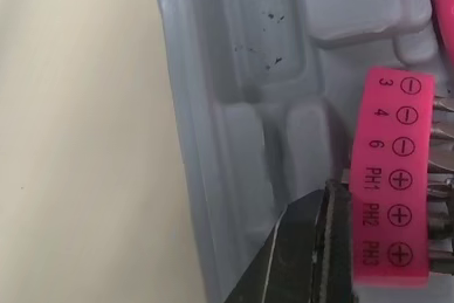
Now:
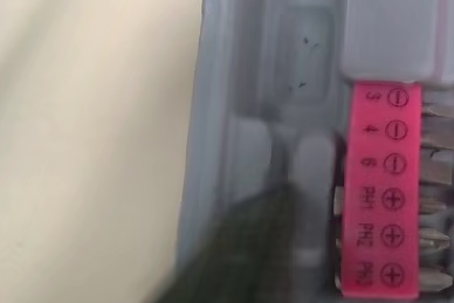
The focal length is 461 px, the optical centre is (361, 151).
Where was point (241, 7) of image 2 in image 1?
out of view
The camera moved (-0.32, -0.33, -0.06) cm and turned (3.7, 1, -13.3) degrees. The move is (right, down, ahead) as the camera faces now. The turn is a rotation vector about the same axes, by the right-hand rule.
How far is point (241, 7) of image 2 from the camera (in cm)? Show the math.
Same point in image 1: out of view, so can't triangulate
Depth ≈ 10.8 cm
